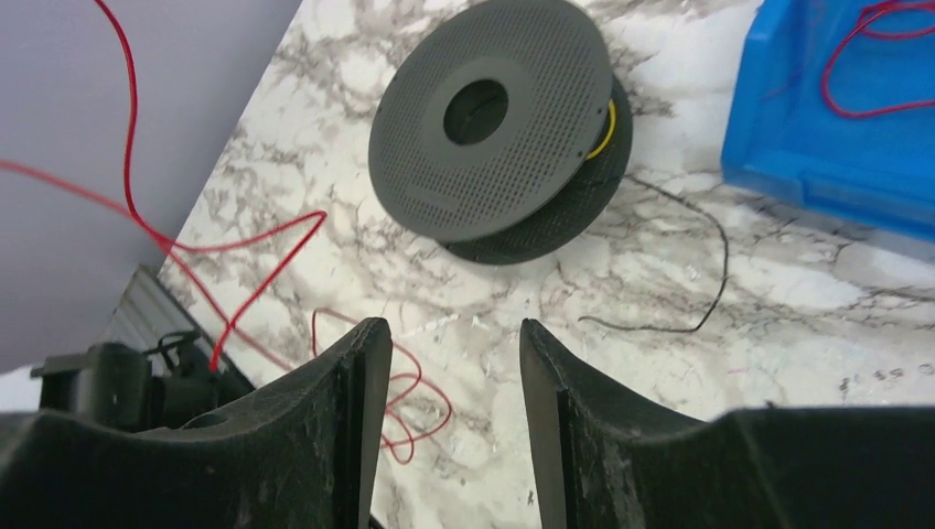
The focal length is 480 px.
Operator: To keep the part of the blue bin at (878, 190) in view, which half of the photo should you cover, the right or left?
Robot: left
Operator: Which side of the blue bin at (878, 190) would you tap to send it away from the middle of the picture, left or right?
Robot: left
